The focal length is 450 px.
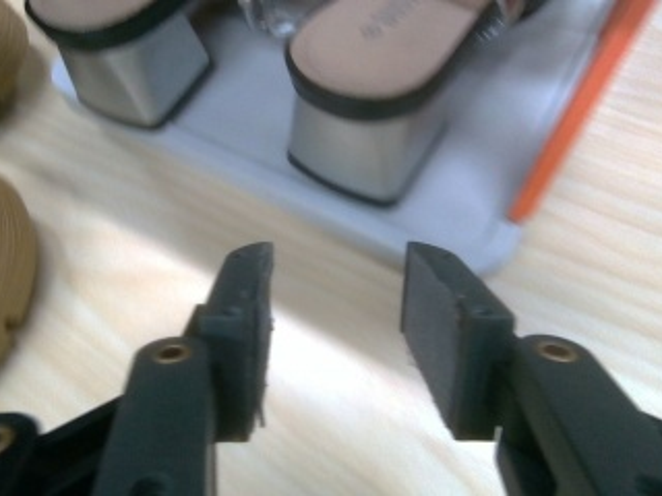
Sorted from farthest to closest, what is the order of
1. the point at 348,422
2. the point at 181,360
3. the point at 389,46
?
the point at 348,422
the point at 389,46
the point at 181,360

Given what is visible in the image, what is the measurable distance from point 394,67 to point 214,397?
0.345ft

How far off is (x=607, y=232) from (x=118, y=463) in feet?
0.616

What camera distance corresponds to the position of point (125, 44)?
164 mm

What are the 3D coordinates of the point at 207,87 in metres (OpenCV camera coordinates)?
(-0.058, -0.076, 0.208)

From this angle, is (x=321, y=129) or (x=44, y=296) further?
(x=44, y=296)

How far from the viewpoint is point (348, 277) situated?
0.582 ft

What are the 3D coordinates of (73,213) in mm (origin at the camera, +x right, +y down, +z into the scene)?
(-117, -16, 196)

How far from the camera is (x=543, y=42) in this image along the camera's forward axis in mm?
207

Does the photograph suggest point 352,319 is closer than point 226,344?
No

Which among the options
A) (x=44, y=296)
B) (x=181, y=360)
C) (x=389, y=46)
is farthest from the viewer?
(x=44, y=296)

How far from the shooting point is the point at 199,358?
6.6 centimetres

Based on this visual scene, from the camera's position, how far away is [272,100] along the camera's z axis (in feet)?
0.656

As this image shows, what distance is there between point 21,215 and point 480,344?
178mm

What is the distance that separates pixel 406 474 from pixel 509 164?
0.120m

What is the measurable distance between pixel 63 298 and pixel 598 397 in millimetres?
188

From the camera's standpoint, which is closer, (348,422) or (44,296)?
(348,422)

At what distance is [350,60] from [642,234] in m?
0.132

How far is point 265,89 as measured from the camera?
0.668 ft

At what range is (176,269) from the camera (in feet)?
0.597

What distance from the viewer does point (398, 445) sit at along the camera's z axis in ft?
0.498

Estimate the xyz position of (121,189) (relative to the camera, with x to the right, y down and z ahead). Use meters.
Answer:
(-0.097, -0.027, 0.200)

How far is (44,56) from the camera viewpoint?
24.1cm
